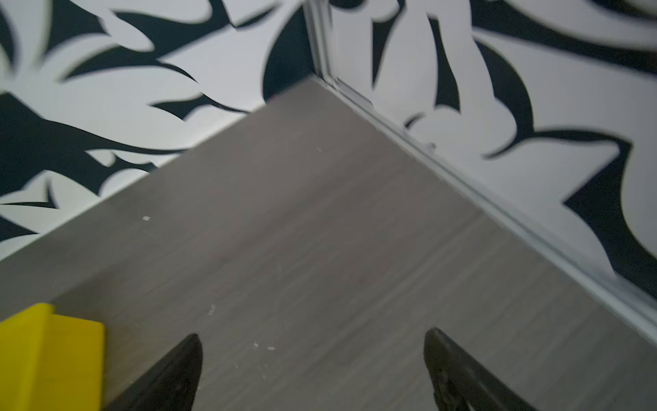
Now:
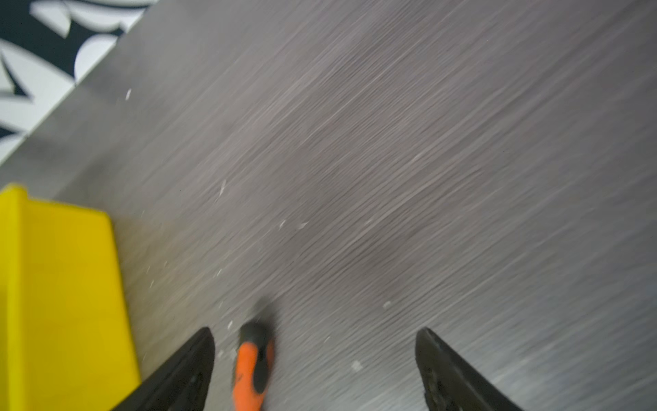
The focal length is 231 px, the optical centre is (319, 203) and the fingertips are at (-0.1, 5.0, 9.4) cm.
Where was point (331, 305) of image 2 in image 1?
out of view
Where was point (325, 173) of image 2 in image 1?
[292, 305]
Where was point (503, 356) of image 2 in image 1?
out of view
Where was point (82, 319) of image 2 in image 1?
out of view
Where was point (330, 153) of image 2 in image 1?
[298, 290]
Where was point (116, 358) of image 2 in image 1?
out of view
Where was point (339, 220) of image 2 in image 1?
[299, 346]
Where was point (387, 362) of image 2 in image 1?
out of view
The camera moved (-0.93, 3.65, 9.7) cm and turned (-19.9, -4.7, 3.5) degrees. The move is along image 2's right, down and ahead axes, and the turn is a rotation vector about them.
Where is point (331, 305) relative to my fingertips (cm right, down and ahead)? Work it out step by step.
Same point in image 1: out of view, so can't triangulate
Estimated depth ≈ 16.2 cm
Right of the camera ≈ 0.8 cm
Down from the camera ≈ 6.7 cm
From the fingertips = (right, down, depth) - fingertips = (0.8, 6.7, 16.2) - (-0.1, 5.0, 9.4) = (0.9, 1.7, 6.8) cm
If I closed now, would that point be between the fingertips? no
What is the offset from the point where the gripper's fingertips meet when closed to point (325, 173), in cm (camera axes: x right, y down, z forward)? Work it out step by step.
Same point in image 1: (292, 305)
Lens distortion: small, but non-square pixels can throw off triangulation
Estimated depth ≈ 18.6 cm
Right of the camera = (x - centre x) · depth / focal length = (325 - 319) · 18.6 / 231 = 0.5 cm
Down from the camera = (y - centre y) · depth / focal length = (173 - 203) · 18.6 / 231 = -2.4 cm
From the fingertips = (right, down, depth) - fingertips = (0.5, -2.4, 18.6) - (-0.1, 5.0, 9.4) = (0.6, -7.4, 9.2) cm
If I closed now, would that point be between the fingertips? no
